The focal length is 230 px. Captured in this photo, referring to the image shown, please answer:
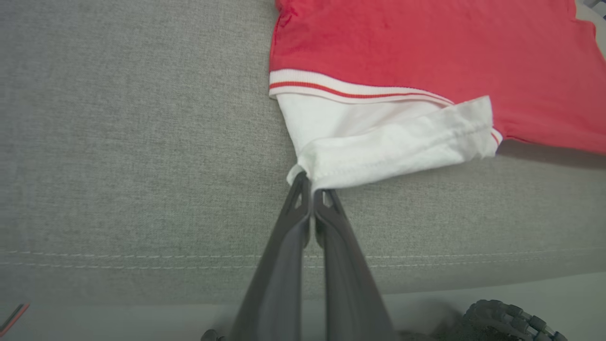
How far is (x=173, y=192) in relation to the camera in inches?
5.16

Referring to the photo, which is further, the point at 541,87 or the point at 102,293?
the point at 541,87

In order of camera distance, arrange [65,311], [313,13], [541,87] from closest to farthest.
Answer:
1. [65,311]
2. [313,13]
3. [541,87]

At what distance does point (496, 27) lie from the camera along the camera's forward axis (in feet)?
0.71

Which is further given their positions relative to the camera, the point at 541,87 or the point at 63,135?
the point at 541,87

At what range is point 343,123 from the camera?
0.15 metres

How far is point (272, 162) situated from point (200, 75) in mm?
73

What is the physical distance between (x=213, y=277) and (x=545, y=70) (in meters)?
0.35

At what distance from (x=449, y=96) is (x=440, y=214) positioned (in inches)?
3.57

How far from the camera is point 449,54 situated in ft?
0.63

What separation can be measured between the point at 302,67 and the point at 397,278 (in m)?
0.16

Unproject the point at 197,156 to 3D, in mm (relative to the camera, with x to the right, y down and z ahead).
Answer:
(-63, -4, 137)

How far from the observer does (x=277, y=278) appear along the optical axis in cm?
6.0

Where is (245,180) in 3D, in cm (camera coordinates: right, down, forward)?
(-3.5, 1.1, 14.0)

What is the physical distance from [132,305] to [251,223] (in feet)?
0.25

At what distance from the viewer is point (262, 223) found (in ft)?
0.46

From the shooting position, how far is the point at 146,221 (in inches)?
4.97

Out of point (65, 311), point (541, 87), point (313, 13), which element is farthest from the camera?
point (541, 87)

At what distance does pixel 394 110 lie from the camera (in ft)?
0.52

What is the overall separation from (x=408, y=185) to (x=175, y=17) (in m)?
0.20

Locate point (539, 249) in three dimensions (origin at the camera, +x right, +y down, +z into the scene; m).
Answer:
(0.197, 0.072, 0.182)

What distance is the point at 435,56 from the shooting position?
0.19 meters

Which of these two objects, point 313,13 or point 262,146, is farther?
point 313,13
